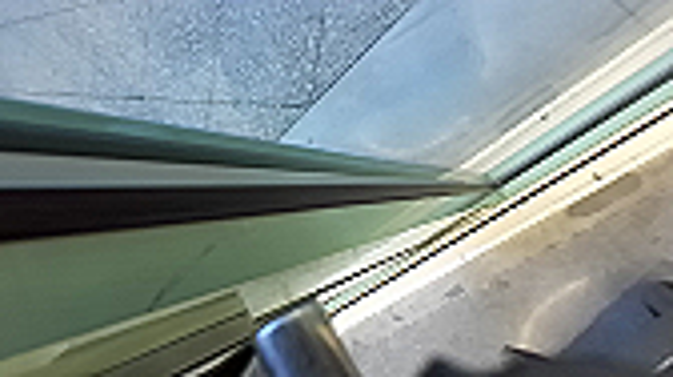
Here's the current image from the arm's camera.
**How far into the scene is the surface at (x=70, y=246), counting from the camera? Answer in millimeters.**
136

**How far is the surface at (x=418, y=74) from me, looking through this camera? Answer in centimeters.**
102.5

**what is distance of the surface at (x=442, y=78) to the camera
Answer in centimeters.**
98.8

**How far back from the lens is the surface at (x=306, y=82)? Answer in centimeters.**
117.4

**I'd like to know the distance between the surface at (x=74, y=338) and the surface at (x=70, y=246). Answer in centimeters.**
5.5

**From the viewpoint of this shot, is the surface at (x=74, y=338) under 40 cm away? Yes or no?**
yes

